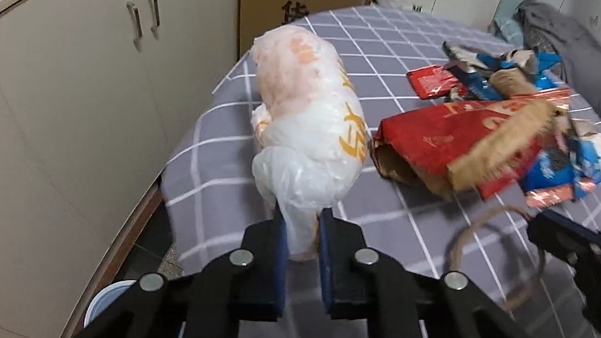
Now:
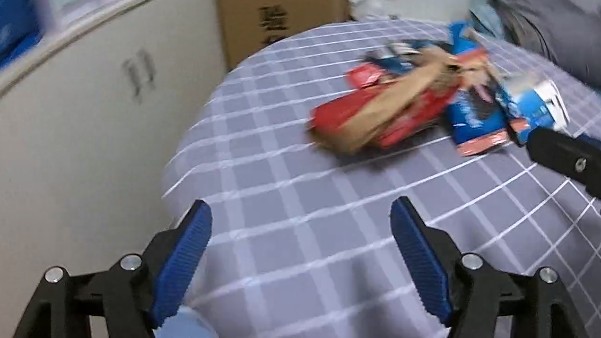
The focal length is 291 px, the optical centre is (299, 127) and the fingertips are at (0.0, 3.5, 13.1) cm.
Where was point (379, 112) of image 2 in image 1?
[489, 157]
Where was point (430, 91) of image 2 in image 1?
[536, 139]
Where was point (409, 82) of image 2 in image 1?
[520, 124]
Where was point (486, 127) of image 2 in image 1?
[556, 179]
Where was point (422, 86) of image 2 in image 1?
[534, 132]
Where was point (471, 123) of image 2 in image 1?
[544, 172]
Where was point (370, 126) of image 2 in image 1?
[479, 174]
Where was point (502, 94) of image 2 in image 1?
[577, 147]
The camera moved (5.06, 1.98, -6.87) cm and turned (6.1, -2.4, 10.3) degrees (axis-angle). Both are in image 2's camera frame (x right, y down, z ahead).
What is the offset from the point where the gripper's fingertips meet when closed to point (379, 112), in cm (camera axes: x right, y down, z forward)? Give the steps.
Same point in image 1: (489, 157)
Lens distortion: too large to triangulate
Estimated depth ≈ 18.7 cm
Right of the camera = (x - centre x) * depth / focal length = (379 - 299) * 18.7 / 291 = 5.1 cm
Down from the camera = (y - centre y) * depth / focal length = (112 - 127) * 18.7 / 291 = -1.0 cm
Offset = (right, down, depth) - fingertips = (5.1, -1.0, 18.7) - (0.0, 3.5, 13.1) = (5.1, -4.5, 5.6) cm
Would the fingertips close on that exact spot? no
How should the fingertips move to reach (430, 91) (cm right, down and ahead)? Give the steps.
Same point in image 1: (536, 139)
Lens distortion: too large to triangulate
Estimated depth ≈ 19.1 cm
Right of the camera ≈ 9.2 cm
Down from the camera ≈ -2.5 cm
Offset = (right, down, depth) - fingertips = (9.2, -2.5, 19.1) - (0.0, 3.5, 13.1) = (9.2, -6.0, 6.0) cm
Would the fingertips close on that exact spot? no
